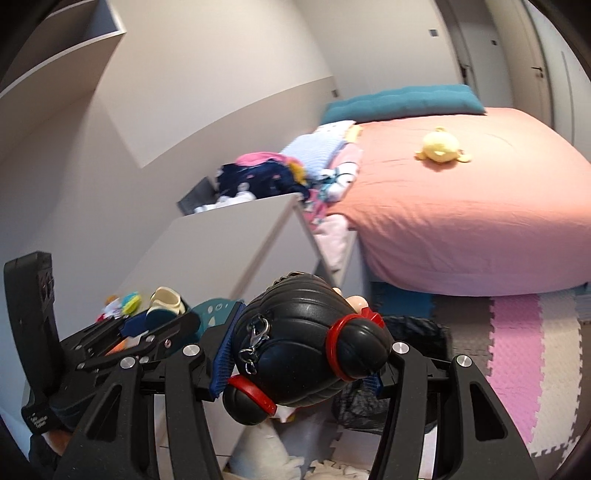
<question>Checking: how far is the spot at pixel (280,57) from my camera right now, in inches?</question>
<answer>48.5 in</answer>
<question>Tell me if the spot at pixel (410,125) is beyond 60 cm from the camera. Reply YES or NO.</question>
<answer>YES</answer>
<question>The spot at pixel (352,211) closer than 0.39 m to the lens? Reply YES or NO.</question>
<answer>NO</answer>
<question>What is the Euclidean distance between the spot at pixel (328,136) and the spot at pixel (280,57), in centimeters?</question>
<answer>88.0 cm</answer>
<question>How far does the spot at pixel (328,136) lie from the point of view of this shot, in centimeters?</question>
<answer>108.0 cm</answer>
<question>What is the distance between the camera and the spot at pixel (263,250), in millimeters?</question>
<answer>360 mm</answer>
